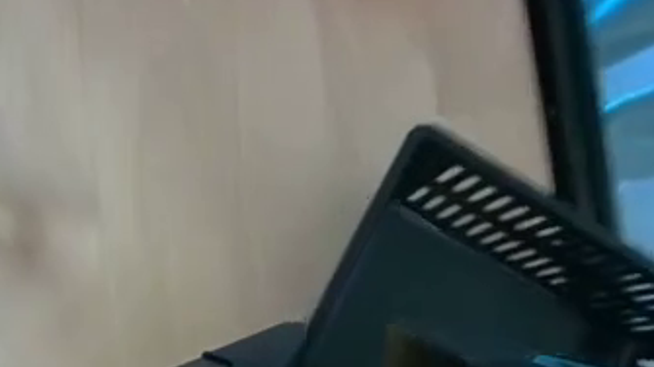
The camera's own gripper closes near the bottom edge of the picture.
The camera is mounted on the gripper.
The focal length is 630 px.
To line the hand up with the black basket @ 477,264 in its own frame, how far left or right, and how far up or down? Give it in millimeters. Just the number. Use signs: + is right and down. (73, 44)
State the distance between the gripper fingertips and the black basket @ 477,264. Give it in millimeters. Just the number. 176
